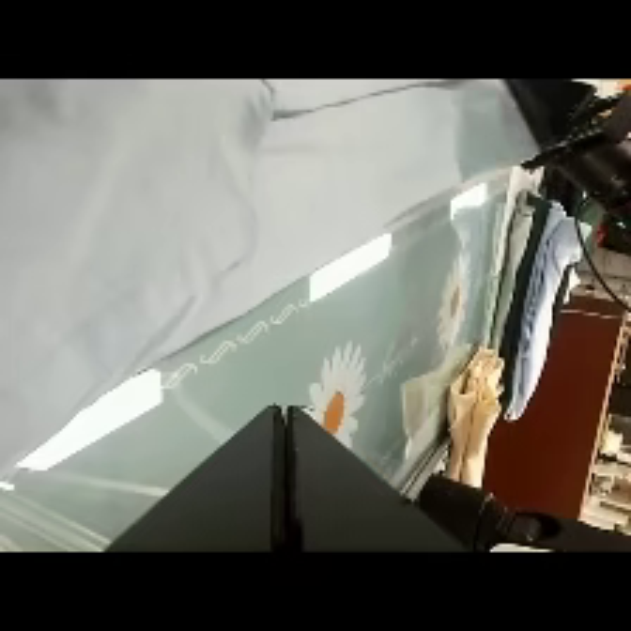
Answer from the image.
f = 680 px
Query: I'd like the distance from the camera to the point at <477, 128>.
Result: 67.2 cm.
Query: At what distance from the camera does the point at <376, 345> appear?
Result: 58.5 cm.
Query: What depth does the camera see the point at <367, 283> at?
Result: 53.7 cm.
